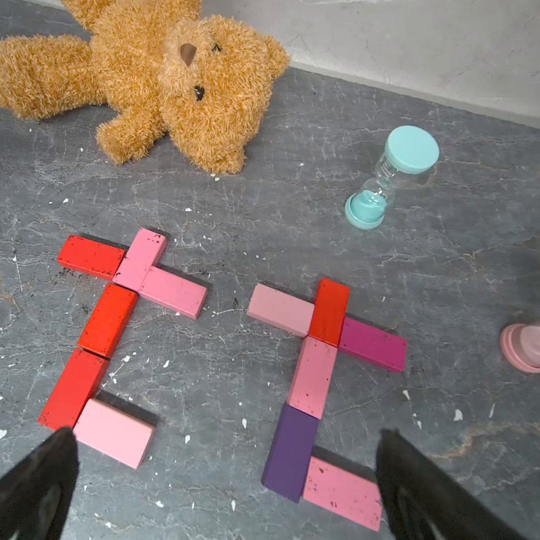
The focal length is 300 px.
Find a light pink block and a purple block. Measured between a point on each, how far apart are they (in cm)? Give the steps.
Light pink block: at (107, 428), depth ≈ 24.6 cm
Purple block: at (284, 475), depth ≈ 23.9 cm
Offset across the image ≈ 14.6 cm
Depth offset = 24.6 − 23.9 = 0.7 cm
Total distance = √(offset across the image² + depth offset²) = √(14.6² + 0.7²) = 14.6 cm
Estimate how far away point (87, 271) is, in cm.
29.8
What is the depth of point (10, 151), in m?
0.360
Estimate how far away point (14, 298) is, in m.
0.296
